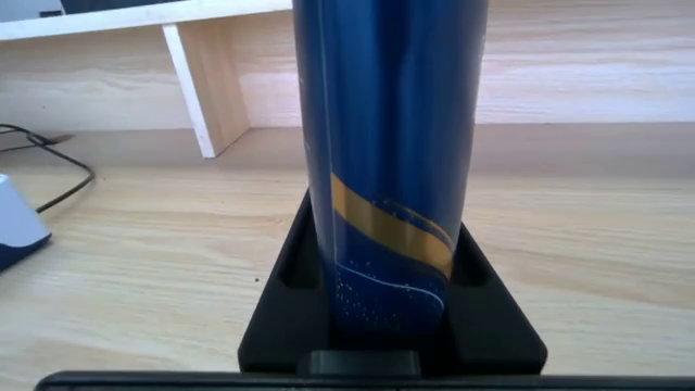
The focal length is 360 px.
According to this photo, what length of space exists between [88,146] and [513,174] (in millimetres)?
613

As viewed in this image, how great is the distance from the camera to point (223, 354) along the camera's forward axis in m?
0.210

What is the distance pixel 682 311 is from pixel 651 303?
1.4 centimetres

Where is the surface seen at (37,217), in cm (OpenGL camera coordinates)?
(-27.8, -2.0, -31.8)

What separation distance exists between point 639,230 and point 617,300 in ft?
0.267

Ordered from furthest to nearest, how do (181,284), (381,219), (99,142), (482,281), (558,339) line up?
1. (99,142)
2. (181,284)
3. (558,339)
4. (482,281)
5. (381,219)

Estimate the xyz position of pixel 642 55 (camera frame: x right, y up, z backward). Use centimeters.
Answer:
(31.5, 14.8, -37.3)

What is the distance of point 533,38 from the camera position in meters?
0.389

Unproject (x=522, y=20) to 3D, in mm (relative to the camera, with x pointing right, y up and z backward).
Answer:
(193, 191, -383)

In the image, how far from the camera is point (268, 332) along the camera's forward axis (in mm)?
68

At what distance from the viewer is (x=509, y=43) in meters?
0.398

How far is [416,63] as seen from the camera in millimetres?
50

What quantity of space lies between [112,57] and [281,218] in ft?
1.428

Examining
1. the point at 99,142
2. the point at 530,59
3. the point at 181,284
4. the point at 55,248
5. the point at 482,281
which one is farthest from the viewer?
the point at 99,142

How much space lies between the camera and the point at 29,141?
60.7cm

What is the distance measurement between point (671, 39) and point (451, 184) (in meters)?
0.461

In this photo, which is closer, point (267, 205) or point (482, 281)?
point (482, 281)

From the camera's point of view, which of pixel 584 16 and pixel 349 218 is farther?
pixel 584 16

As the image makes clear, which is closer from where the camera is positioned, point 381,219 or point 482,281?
point 381,219

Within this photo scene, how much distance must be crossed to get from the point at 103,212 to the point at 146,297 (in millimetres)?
167

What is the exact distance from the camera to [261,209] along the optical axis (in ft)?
1.117

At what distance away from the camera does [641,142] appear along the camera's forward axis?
369 millimetres

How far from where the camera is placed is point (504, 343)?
0.066 m
